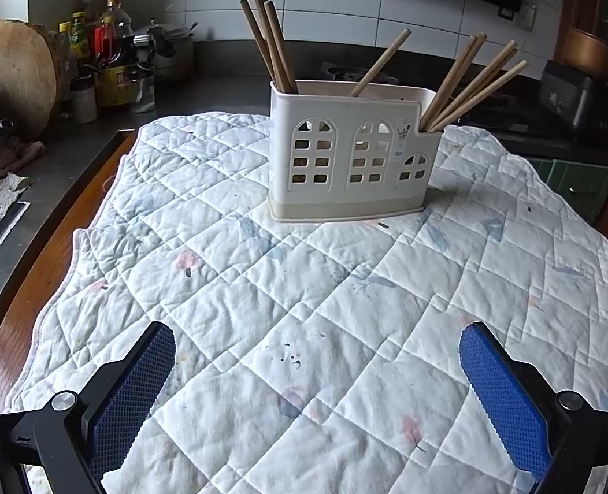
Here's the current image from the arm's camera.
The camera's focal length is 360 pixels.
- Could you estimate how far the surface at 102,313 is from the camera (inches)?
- The depth is 10.7 inches.
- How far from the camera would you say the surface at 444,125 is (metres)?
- The camera is 0.359 metres from the surface at 444,125.
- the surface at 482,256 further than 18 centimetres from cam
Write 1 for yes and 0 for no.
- 1
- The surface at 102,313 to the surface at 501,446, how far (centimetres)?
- approx 33.4 centimetres
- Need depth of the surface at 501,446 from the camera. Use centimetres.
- About 19.5 centimetres from the camera.
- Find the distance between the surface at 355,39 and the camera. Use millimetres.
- About 1069 millimetres.
